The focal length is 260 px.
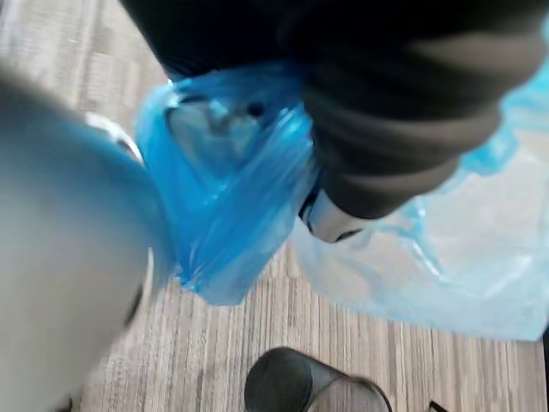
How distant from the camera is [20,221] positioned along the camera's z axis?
7.8 centimetres

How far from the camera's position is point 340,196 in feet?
0.278

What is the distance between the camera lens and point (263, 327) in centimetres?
65.5

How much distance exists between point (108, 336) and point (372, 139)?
13.1 centimetres

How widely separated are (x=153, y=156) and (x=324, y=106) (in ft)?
0.196

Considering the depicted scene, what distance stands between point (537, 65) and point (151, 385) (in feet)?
2.239

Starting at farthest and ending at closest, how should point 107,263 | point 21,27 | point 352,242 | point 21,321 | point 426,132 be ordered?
point 21,27
point 352,242
point 107,263
point 21,321
point 426,132

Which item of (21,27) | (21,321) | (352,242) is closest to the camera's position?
(21,321)

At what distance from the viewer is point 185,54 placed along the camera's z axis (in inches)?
2.52

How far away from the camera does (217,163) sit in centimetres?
9.5

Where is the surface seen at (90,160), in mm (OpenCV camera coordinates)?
(-74, -21, 100)

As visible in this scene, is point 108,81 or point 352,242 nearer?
point 352,242

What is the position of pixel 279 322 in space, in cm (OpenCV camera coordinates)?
(-0.7, 28.5, 67.8)

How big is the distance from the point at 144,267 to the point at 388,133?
12.1 cm

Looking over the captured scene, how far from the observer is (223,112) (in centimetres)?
7.9

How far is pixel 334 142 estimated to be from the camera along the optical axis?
2.68 inches

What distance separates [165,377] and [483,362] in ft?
3.861

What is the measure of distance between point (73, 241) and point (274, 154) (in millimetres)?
78

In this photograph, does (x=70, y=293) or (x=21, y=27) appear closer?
(x=70, y=293)

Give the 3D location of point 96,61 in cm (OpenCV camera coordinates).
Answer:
(-38.7, -31.7, 53.8)

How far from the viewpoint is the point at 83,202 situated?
0.315ft

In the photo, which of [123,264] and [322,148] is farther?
[123,264]

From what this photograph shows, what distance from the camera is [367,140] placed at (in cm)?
6.2
